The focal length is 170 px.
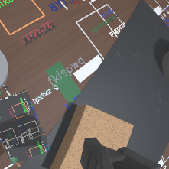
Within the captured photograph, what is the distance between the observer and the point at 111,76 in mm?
269

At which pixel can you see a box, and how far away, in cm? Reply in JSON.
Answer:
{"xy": [82, 129], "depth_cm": 20.2}

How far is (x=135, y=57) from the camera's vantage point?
0.970ft

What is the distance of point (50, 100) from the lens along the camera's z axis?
8.92 inches

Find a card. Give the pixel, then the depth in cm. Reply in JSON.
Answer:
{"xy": [18, 127], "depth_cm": 20.3}

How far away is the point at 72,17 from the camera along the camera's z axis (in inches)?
10.26

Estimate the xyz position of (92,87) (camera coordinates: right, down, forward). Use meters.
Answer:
(0.012, 0.004, 0.253)

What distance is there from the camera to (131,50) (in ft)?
0.967

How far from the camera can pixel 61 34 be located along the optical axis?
248 mm

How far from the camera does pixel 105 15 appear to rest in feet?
0.945

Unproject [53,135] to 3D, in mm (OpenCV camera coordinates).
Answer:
(-39, 68, 220)

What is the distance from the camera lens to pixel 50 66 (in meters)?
0.233
